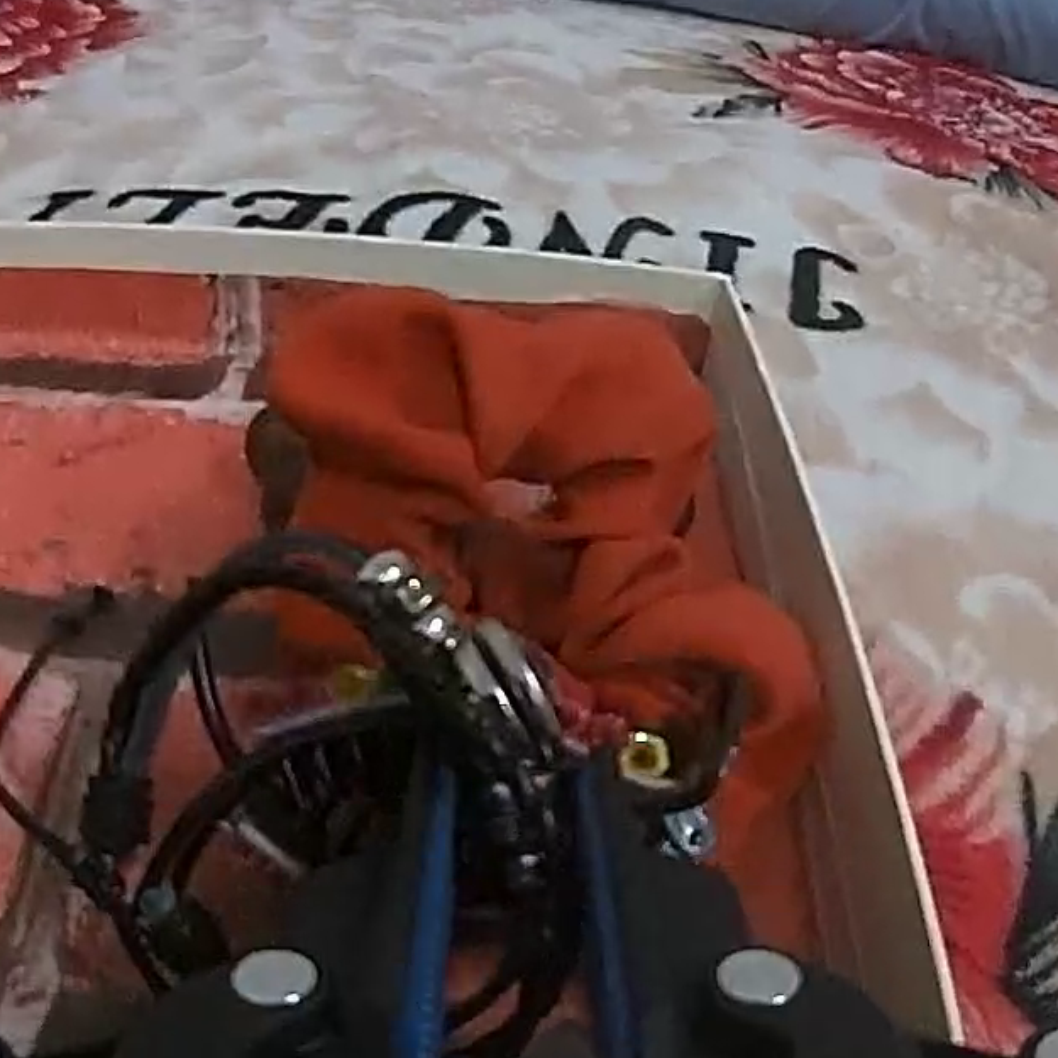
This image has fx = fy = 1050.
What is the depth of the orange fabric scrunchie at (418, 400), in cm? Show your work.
Physical size ≈ 9.5 cm
Edge pixels: (316, 303), (813, 664)
Size in pixels = √((813 - 316)² + (664 - 303)²) = 614 px
Distance from the camera = focal length × physical size / size in pixels = 1050 × 9.5 / 614 = 16.2 cm
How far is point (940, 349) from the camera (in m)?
0.292
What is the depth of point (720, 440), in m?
0.233
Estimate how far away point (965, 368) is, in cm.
28.6
